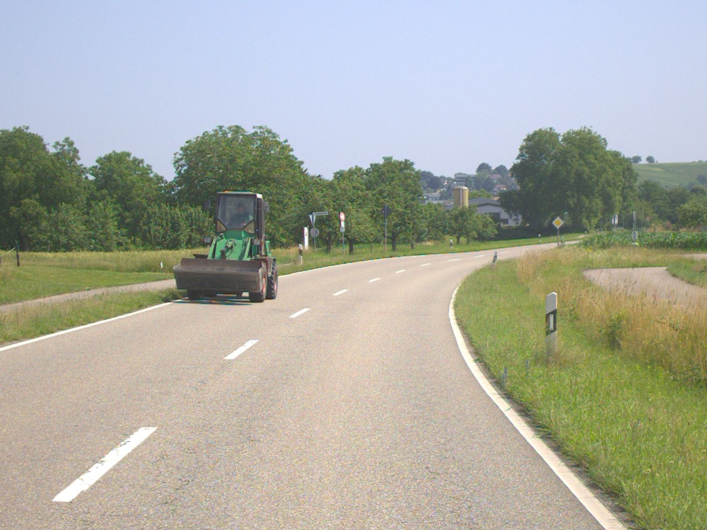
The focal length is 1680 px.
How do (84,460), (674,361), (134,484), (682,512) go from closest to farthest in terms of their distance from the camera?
1. (682,512)
2. (134,484)
3. (84,460)
4. (674,361)

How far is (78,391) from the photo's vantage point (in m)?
16.8

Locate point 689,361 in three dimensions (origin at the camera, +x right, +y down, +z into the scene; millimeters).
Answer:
(3614, 1033, 18123)

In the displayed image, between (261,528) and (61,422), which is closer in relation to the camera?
(261,528)

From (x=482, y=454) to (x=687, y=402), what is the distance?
10.3 ft

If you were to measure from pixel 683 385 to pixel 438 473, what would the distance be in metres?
5.66

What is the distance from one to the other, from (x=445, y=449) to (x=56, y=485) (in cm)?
357

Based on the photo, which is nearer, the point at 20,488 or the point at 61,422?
the point at 20,488

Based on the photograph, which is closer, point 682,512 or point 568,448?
point 682,512

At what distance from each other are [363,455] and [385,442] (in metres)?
0.83

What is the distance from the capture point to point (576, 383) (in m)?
16.6

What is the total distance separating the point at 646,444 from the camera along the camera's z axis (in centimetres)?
1130

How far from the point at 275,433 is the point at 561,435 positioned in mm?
2343

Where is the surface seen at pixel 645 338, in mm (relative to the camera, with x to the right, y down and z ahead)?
(3798, 955, 21888)

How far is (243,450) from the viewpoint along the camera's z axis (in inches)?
501

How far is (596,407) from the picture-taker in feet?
46.5

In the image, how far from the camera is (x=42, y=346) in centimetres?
2303

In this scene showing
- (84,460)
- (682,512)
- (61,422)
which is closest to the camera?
(682,512)

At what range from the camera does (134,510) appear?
9.81 m

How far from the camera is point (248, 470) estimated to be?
457 inches

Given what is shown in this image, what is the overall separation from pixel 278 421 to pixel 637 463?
15.5 ft

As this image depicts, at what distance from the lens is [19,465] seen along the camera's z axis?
11.7 metres

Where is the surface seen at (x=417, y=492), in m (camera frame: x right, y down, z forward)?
(0.41, 1.44, 10.73)
